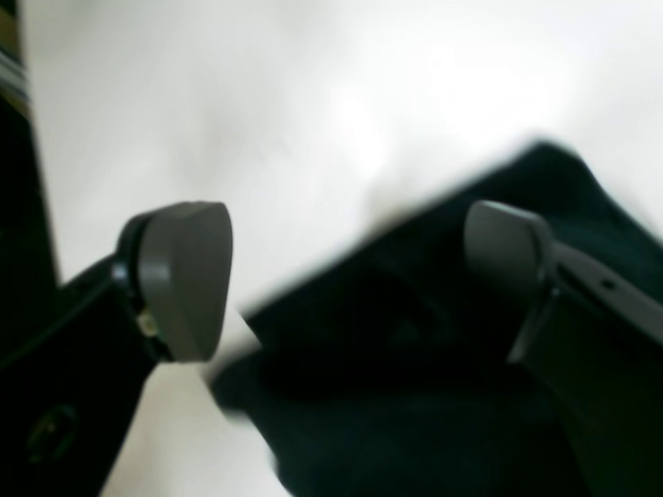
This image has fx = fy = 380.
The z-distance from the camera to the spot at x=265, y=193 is 24.4 cm.
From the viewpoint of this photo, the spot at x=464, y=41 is 23.3 cm away.
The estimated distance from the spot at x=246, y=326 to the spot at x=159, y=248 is 15.6 cm.
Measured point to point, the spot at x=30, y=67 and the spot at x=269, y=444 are 38.6 cm apart.
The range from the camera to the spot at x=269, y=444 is 20.2 cm.
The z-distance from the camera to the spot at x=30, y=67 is 34.7 cm.
